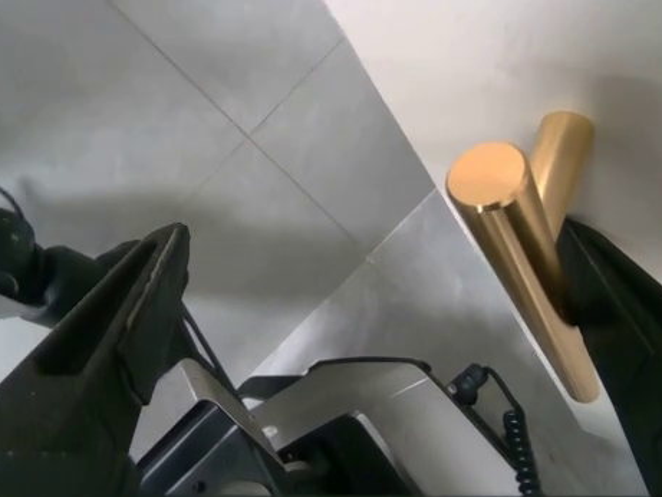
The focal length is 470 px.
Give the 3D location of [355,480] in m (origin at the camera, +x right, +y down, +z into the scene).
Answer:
(0.035, 0.338, 0.695)

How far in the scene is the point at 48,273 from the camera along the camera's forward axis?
1.782ft

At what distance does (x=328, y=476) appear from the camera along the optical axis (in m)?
0.691

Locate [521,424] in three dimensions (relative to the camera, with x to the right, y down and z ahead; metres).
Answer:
(0.283, 0.261, 0.705)

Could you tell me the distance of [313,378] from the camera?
77.0 centimetres

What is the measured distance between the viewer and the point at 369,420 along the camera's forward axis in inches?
28.15

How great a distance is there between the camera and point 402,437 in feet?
2.300

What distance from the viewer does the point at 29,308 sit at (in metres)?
0.518

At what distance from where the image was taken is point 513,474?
2.191ft

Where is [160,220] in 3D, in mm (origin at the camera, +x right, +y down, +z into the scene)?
(-279, -46, 777)

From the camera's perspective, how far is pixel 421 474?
0.684 meters

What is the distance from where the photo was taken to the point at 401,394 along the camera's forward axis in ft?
2.351
